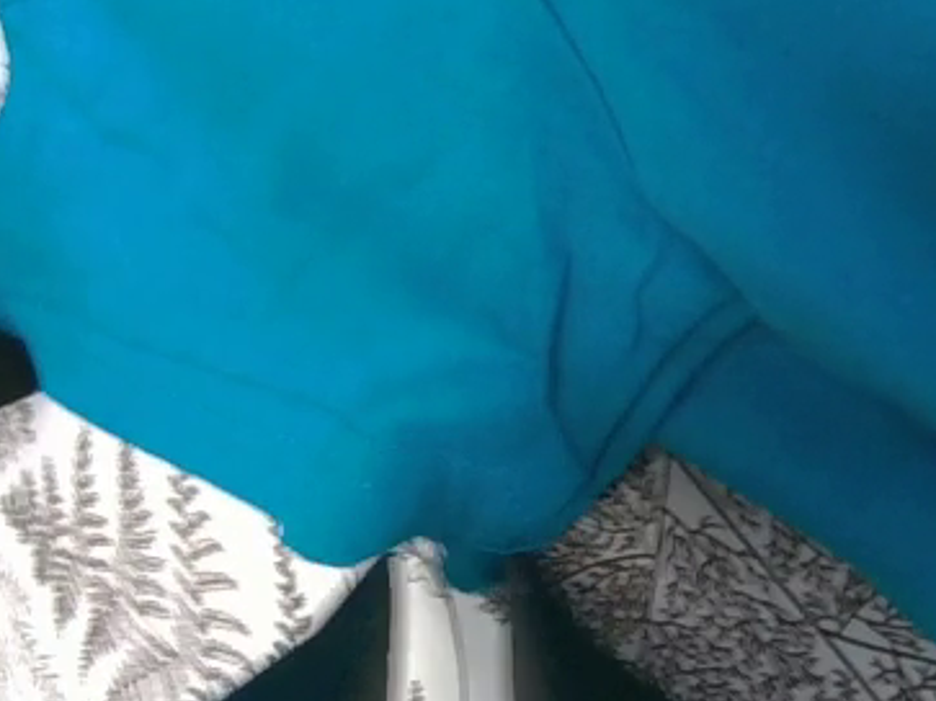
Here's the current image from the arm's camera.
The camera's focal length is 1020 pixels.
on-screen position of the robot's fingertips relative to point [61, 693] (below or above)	above
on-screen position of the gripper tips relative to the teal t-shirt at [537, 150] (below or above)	below
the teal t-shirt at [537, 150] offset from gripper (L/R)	right by 1.0 centimetres
